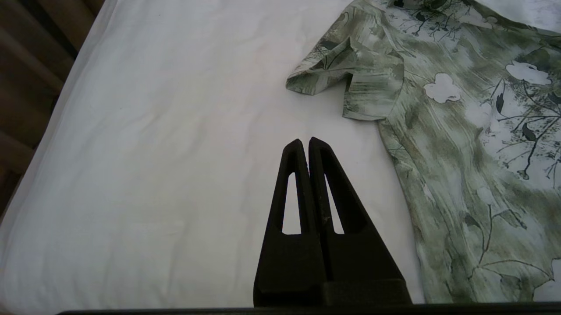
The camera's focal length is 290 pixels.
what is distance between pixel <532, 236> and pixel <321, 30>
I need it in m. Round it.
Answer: Going straight from pixel <532, 236> to pixel <321, 30> covers 0.34 m.
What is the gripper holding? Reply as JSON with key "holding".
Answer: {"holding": null}
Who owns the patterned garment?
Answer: Can't tell from the photo.
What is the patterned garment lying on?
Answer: A white surface.
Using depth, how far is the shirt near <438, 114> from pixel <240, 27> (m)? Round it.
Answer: A string stretched from the shirt near <438, 114> to pixel <240, 27> would measure 0.28 m.
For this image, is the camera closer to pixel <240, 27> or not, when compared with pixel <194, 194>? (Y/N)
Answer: N
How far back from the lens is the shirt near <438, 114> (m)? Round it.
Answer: The shirt near <438, 114> has a depth from the camera of 0.29 m.
